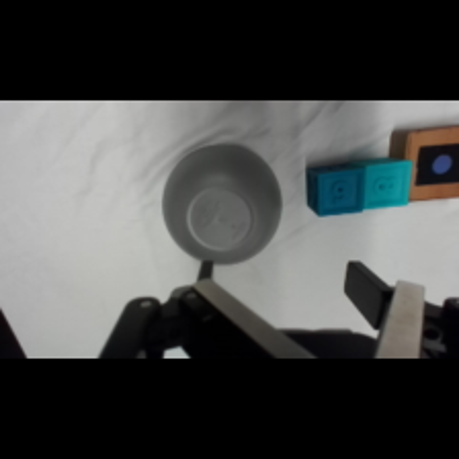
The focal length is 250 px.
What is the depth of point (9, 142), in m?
0.343
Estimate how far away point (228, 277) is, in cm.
41.2
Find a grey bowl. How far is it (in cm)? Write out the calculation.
Location: (222, 203)
Edges: (164, 204), (281, 204)
Size in pixels = 281 - 164 = 117 px
True size ≈ 15.5 cm
Distance from the camera = focal length · true size / size in pixels = 250 · 15.5 / 117 = 33.1 cm
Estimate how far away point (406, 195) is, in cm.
31.5
